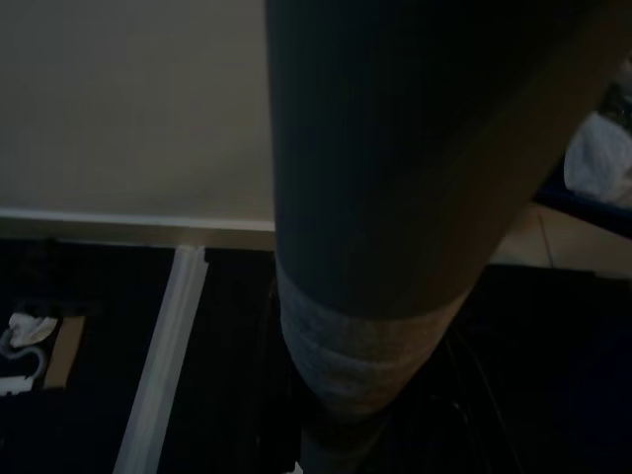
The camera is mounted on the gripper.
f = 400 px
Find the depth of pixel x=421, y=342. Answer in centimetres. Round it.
Roughly 6cm.
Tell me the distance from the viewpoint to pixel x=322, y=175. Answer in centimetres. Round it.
Roughly 5cm.
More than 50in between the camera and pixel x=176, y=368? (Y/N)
N.
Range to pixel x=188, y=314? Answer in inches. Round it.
Roughly 30in.
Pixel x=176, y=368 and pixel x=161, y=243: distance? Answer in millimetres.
Roughly 258mm.
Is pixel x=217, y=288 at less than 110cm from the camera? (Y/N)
Y.
